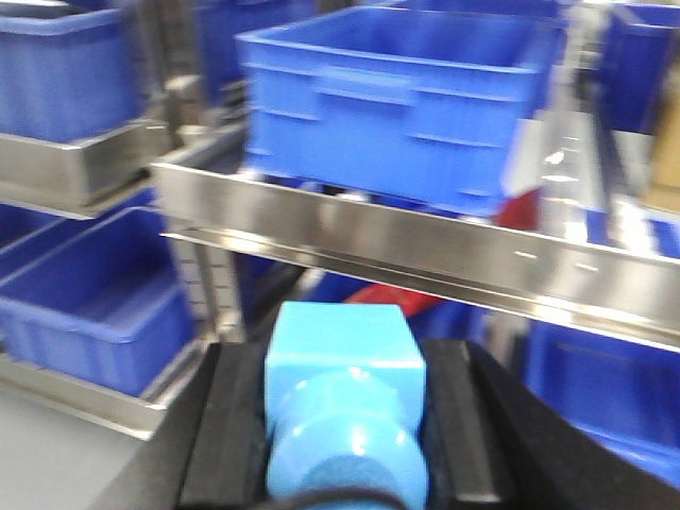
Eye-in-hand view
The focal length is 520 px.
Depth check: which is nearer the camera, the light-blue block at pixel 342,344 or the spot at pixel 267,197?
light-blue block at pixel 342,344
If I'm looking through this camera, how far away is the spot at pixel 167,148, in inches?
35.3
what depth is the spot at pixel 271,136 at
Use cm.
68.6
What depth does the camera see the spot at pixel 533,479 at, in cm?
7.4
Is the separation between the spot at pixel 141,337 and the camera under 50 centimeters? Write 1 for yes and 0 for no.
0
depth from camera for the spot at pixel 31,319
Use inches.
40.3
